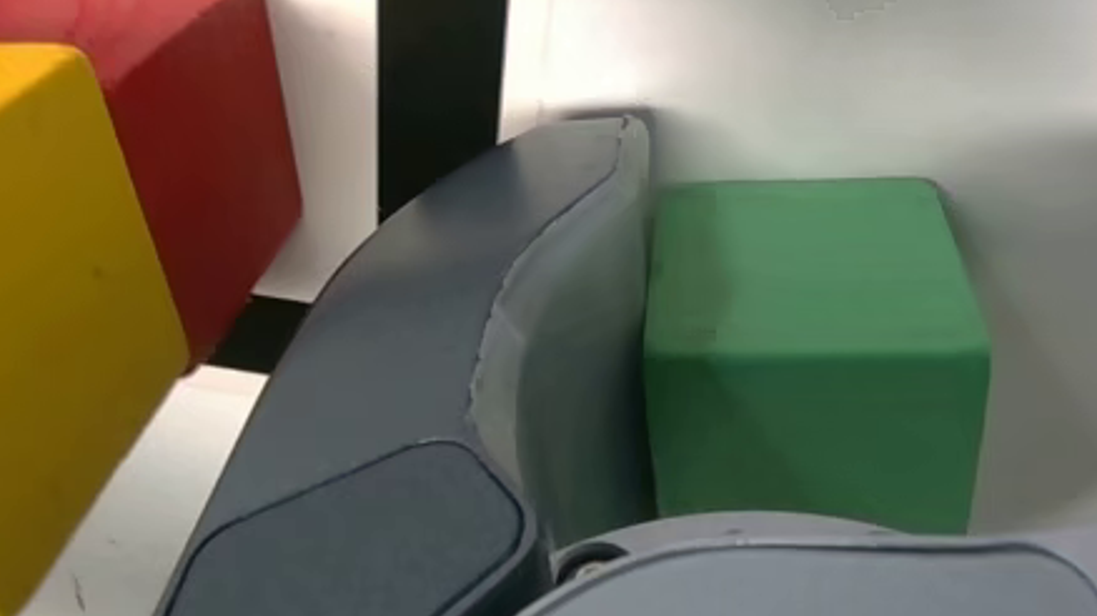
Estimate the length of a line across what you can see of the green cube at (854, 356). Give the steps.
True span ≈ 3.9 cm
Edge pixels: (644, 356), (988, 356)
Span in pixels = 988 - 644 = 344 px
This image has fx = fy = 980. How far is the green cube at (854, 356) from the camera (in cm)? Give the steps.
Depth = focal length * true span / span in pixels = 980 * 3.9 / 344 = 11.1 cm
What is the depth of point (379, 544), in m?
0.068
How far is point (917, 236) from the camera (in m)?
0.128
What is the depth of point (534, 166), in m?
0.110
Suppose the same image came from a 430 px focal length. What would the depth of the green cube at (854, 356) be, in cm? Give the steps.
Depth = focal length * true span / span in pixels = 430 * 3.9 / 344 = 4.9 cm
